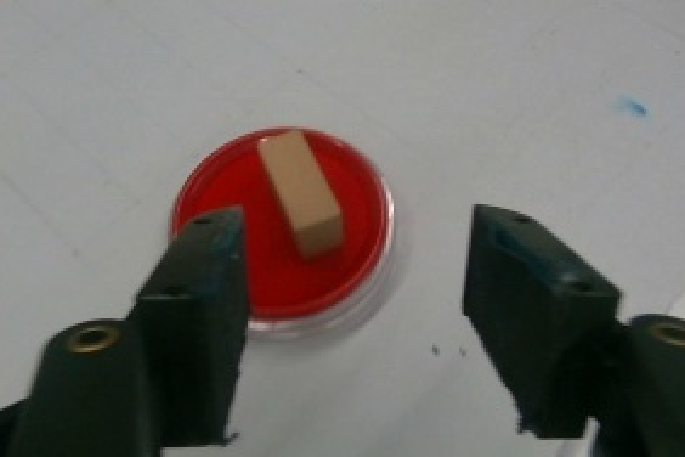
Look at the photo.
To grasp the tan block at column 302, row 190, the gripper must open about 1.6cm.
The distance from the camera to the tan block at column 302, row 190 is 16.1cm.
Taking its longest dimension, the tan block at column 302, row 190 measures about 4.0cm.
